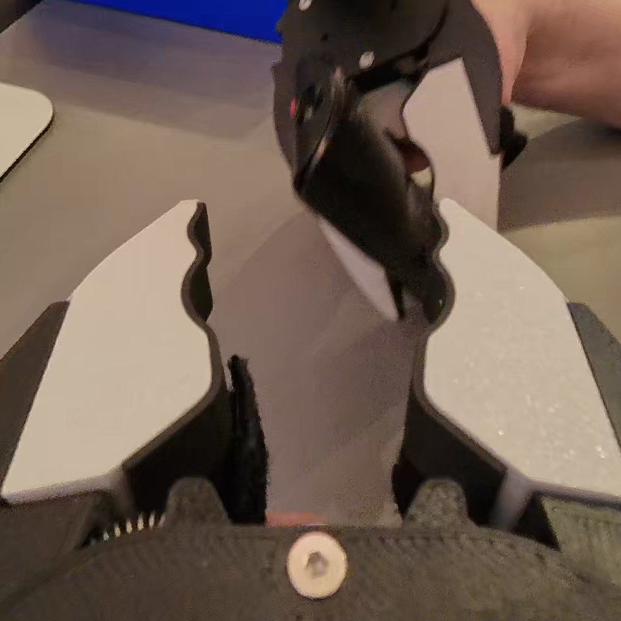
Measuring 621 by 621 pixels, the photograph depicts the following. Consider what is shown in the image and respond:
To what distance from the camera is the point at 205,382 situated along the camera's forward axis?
76 millimetres

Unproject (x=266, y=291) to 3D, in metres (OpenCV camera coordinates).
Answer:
(-0.025, -0.014, 0.271)

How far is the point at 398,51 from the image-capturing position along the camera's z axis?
17.4cm

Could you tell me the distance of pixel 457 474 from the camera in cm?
7.3

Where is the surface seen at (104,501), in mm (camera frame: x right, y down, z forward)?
(-26, 23, 65)

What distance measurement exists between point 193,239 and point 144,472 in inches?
2.18

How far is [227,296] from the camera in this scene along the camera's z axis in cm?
26.9

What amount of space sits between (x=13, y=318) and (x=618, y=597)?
276mm

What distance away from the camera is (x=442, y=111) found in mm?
172

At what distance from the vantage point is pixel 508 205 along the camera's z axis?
1.026ft

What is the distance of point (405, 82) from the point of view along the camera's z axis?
0.189 m

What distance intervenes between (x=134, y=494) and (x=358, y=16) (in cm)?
18.9

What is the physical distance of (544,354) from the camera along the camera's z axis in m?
0.079

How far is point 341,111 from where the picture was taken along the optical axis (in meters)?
0.112

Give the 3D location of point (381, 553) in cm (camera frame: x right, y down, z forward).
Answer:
(0.8, 2.5, 5.4)

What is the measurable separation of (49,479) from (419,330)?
0.732 feet
